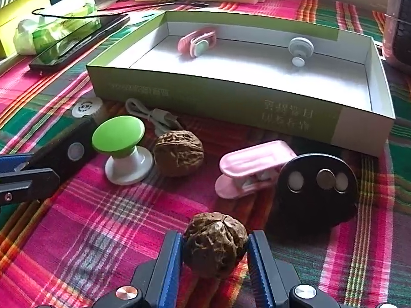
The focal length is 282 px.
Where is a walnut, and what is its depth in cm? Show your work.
Pixel: (214, 248)
Edges: (196, 273), (230, 216)
Apparent span = sqrt((230 - 196)^2 + (273 - 216)^2) = 66 px
True span ≈ 2.8 cm
Depth = focal length * true span / apparent span = 282 * 2.8 / 66 = 12.0 cm
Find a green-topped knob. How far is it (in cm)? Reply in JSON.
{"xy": [118, 136], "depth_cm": 16.0}
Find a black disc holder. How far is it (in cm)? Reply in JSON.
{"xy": [317, 184], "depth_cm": 14.4}
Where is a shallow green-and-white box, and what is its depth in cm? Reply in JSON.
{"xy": [351, 131], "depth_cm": 17.1}
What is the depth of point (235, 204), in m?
0.160
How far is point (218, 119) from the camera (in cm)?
21.0
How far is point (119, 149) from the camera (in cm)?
15.3
